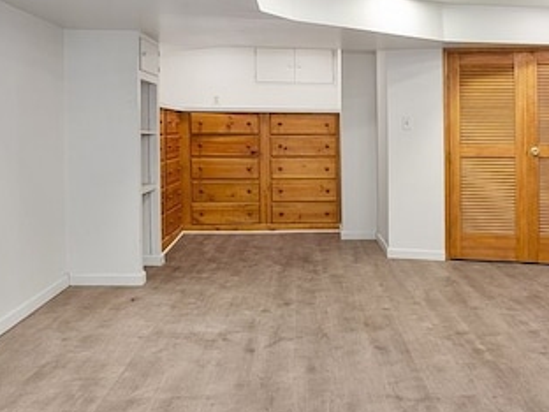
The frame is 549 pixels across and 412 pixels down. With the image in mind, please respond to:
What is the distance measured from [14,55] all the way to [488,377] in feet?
10.9

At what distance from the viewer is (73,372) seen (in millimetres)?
3158

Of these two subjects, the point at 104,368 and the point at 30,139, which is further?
the point at 30,139

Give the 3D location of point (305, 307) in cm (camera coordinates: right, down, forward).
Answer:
(22, 69, 421)

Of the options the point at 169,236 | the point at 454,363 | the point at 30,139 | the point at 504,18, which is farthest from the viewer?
the point at 169,236

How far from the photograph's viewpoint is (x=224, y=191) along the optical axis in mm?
7350

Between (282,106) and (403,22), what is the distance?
2755 mm

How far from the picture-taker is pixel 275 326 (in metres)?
3.81

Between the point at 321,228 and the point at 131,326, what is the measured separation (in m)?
3.92

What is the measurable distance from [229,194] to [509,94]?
3520 millimetres

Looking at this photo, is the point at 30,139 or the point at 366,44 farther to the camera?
the point at 366,44

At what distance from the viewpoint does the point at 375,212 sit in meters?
6.64

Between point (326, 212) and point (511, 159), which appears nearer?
point (511, 159)

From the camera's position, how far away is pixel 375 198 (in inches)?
260

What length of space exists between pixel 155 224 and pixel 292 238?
1.89 m

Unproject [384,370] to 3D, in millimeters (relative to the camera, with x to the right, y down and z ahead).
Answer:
(558, 820, 3080)

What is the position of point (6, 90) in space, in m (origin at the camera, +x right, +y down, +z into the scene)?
(-1.64, -0.72, 3.70)

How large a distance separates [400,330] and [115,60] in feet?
9.55

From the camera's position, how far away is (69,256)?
4.81 m

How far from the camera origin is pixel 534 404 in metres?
2.67

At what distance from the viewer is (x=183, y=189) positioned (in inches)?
290

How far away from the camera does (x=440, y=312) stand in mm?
4020

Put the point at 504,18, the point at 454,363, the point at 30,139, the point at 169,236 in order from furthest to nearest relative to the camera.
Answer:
the point at 169,236, the point at 504,18, the point at 30,139, the point at 454,363
